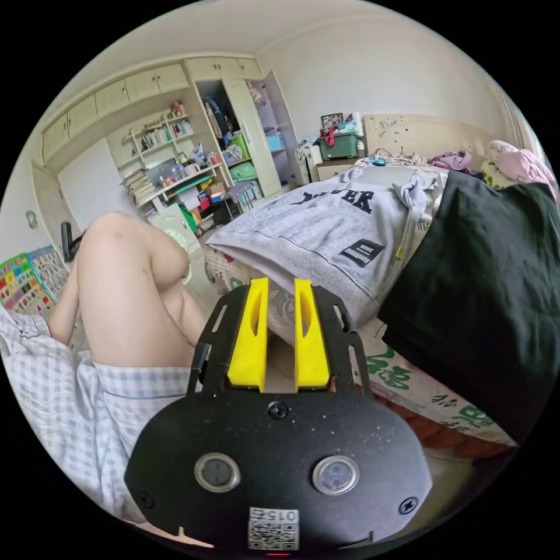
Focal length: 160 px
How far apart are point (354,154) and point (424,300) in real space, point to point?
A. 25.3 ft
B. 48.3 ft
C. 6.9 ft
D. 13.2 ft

C

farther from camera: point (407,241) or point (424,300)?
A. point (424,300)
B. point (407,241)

B

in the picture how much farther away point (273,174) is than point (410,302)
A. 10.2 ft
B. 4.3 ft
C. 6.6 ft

C

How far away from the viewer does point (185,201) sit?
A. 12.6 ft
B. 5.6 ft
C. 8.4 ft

B

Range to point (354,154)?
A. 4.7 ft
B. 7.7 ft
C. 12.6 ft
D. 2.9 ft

A

